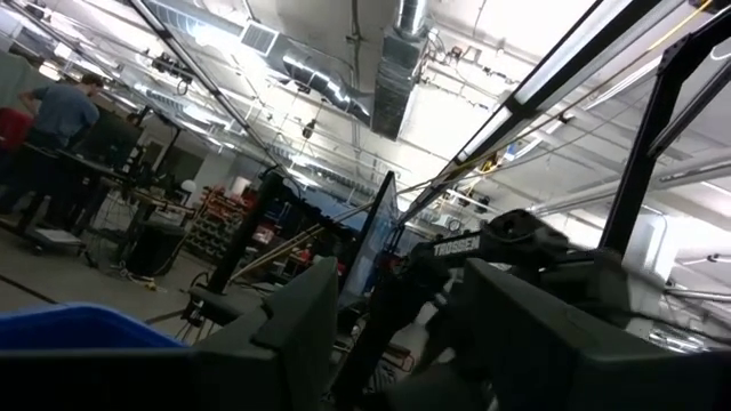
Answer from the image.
Q: Pixel <604, 339>: less than 40 mm from camera? Write 1 for yes and 0 for no.
A: 0
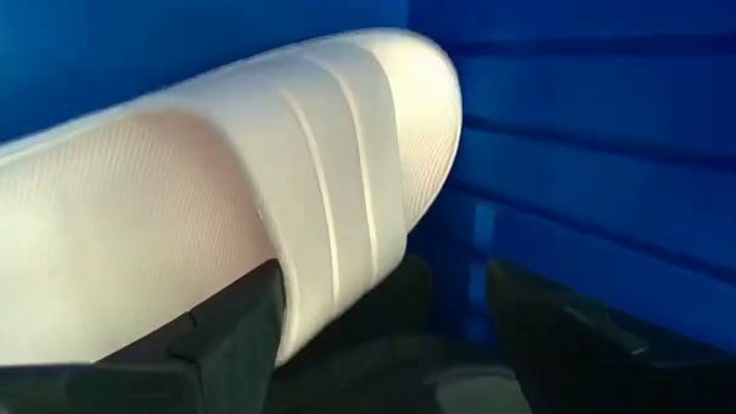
Q: Pixel <730, 326>: less than 200 mm from camera? Write 1 for yes and 0 for no.
A: 1
